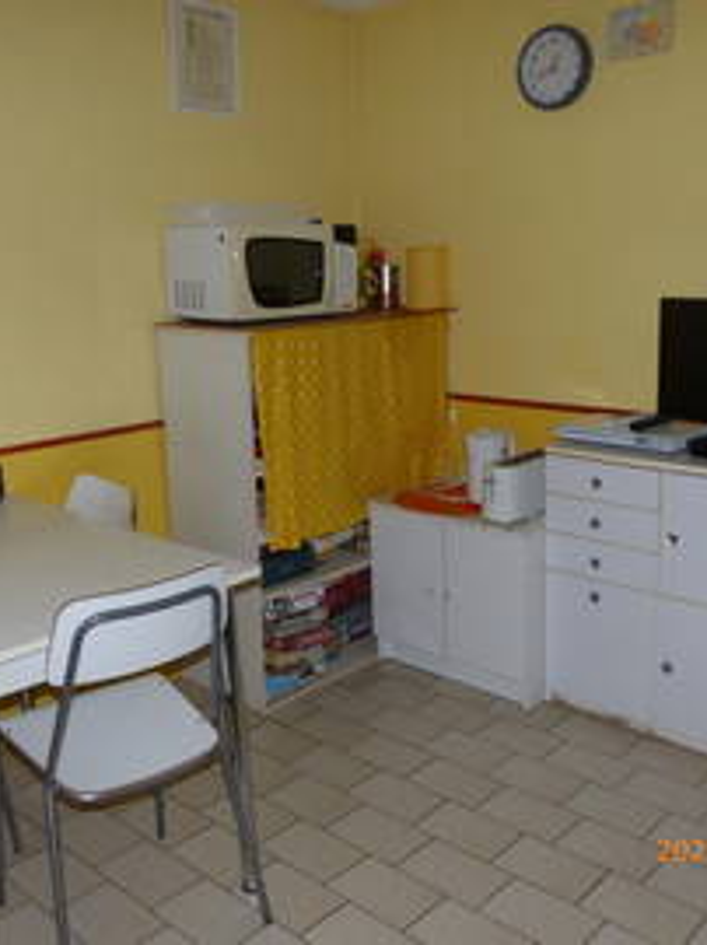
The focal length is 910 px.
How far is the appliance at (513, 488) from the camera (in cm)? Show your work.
Opposite edges: (516, 456), (516, 524)
True span ≈ 22.1 cm
Span in pixels = 524 − 456 = 68 px
Depth = focal length × true span ÷ span in pixels = 910 × 22.1 ÷ 68 = 295.8 cm
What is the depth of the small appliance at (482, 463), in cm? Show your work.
Opposite edges: (478, 429), (481, 503)
True span ≈ 24.6 cm
Span in pixels = √((481 − 478)² + (503 − 429)²) = 74 px
Depth = focal length × true span ÷ span in pixels = 910 × 24.6 ÷ 74 = 302.5 cm
